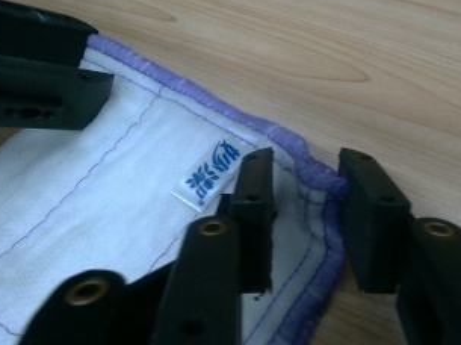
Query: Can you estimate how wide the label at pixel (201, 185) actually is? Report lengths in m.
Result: ~0.011 m
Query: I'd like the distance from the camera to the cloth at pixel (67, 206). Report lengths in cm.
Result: ~10.2 cm
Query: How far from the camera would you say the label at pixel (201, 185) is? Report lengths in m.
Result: ~0.099 m
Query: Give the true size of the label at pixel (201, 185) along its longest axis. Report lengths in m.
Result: ~0.025 m
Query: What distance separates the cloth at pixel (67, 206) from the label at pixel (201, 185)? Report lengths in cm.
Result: ~4.4 cm
